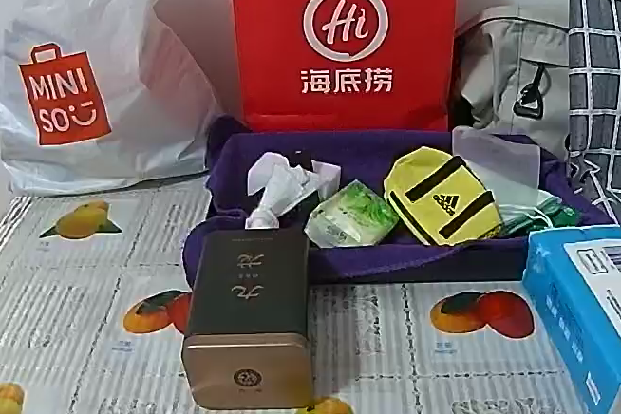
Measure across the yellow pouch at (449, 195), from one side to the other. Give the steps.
Physical size ≈ 7.9 cm
Edge pixels: (409, 230), (475, 174)
Size in the image = √((475 - 409)² + (230 - 174)²) = 87 px
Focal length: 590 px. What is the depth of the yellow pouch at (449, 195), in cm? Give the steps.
Depth = focal length · physical size / size in the image = 590 · 7.9 / 87 = 53.6 cm
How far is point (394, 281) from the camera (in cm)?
48.1
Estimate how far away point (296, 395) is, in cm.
37.5
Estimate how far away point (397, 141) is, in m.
0.620
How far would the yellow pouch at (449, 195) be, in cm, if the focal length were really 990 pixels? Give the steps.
Depth = focal length · physical size / size in the image = 990 · 7.9 / 87 = 89.9 cm
